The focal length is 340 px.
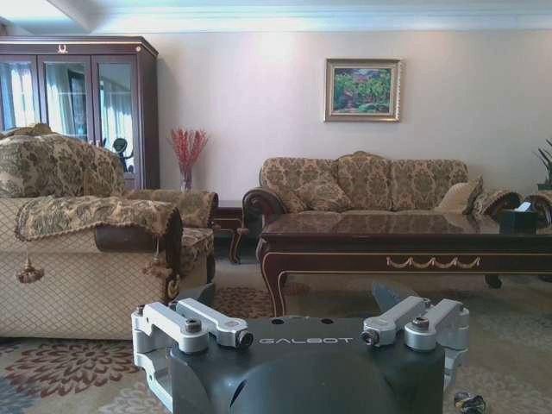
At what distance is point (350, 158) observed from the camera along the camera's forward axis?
3.47 metres

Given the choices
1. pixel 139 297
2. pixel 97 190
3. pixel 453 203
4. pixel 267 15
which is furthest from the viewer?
pixel 267 15

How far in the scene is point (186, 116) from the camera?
12.037 ft

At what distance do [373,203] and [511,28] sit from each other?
2.34 meters

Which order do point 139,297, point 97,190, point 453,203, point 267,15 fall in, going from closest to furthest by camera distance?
point 139,297 < point 97,190 < point 453,203 < point 267,15

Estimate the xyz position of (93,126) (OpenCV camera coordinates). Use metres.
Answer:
(-1.802, -0.838, 3.321)

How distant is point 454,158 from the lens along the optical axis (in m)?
3.64

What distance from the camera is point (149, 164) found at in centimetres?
345.6

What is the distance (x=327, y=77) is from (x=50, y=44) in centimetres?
269.9

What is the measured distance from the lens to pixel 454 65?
139.52 inches

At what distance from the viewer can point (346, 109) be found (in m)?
3.62

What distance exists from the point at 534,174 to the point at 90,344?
4.30 metres

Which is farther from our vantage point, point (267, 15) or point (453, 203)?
point (267, 15)

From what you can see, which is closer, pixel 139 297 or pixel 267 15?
pixel 139 297

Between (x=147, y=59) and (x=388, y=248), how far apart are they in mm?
3022

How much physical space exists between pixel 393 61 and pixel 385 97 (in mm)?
368

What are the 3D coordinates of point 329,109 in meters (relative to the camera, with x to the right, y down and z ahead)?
(0.556, -1.085, 3.622)

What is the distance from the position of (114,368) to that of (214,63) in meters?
3.15

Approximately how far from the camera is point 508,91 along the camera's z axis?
3.55 meters

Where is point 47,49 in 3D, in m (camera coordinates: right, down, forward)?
(-2.179, -1.537, 3.196)

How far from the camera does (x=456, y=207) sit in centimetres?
294.6

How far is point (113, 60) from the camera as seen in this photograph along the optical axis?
321.9cm

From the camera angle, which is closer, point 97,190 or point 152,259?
point 152,259
